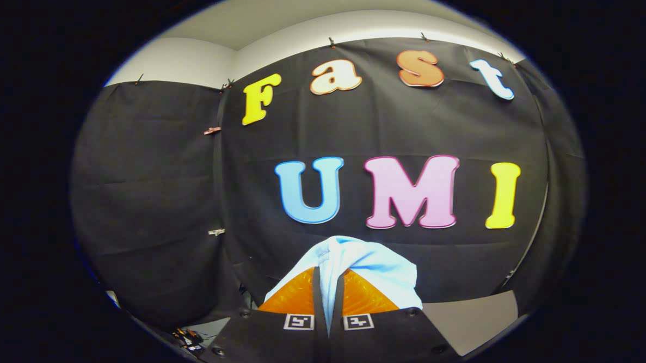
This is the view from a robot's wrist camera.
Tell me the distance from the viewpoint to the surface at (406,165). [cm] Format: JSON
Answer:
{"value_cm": 60.3}
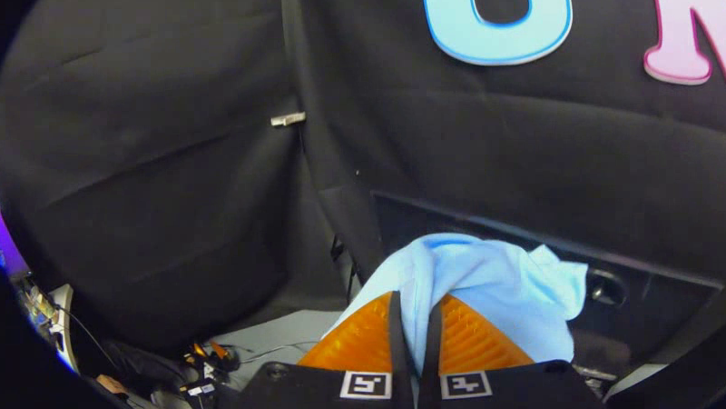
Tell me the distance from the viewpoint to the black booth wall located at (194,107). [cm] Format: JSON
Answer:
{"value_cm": 67.7}
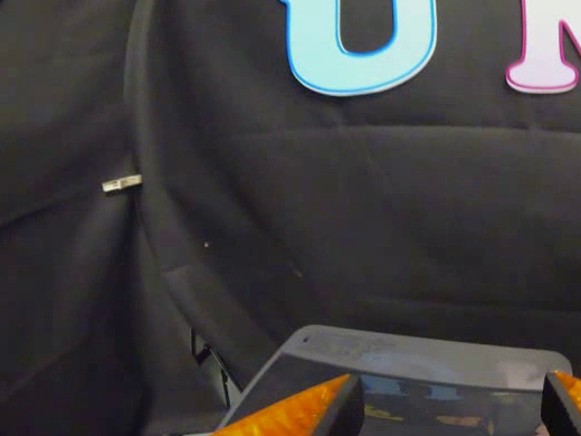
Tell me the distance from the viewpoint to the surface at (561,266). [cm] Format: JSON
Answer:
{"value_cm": 39.2}
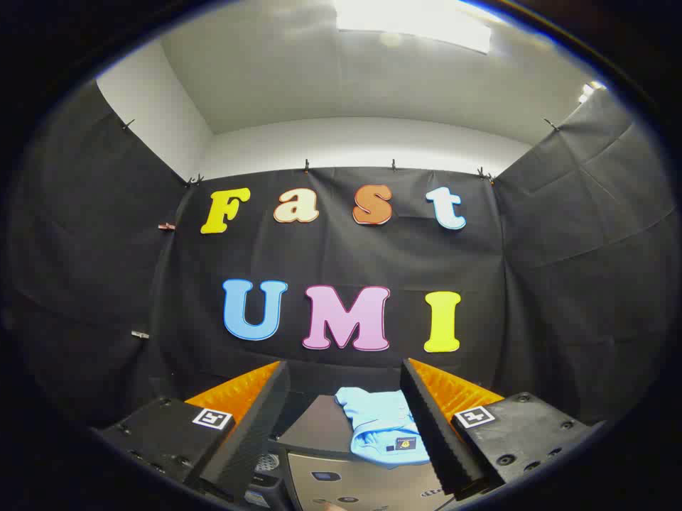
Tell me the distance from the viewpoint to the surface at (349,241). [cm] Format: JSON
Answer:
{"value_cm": 107.0}
